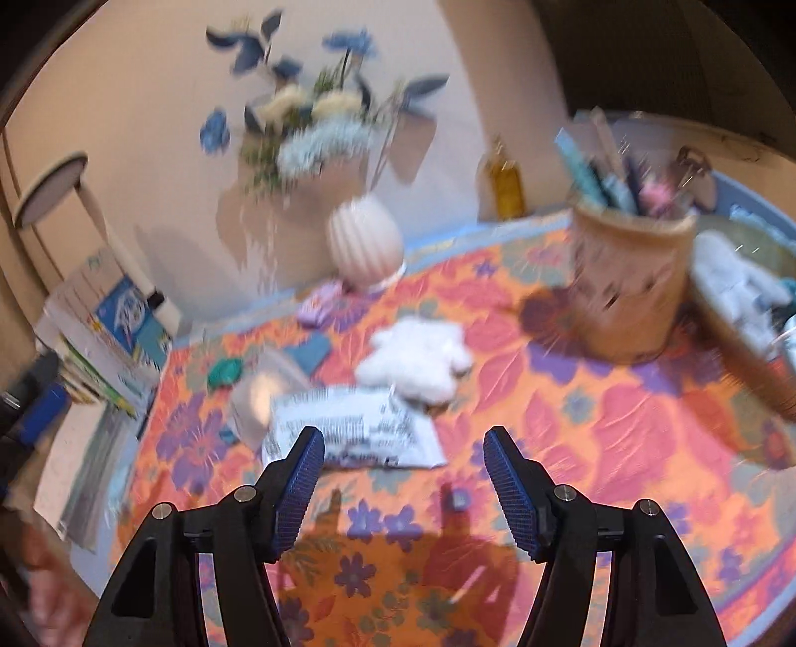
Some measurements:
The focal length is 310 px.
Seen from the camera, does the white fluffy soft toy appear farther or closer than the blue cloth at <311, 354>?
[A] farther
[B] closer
[B]
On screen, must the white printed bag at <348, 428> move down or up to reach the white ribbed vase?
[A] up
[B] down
[A]
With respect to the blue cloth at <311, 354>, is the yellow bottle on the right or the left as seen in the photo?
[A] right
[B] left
[A]
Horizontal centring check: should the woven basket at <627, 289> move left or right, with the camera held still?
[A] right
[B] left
[B]
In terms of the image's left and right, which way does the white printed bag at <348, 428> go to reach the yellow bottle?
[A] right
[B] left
[A]
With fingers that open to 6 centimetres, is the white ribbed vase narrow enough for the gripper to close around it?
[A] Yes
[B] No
[B]
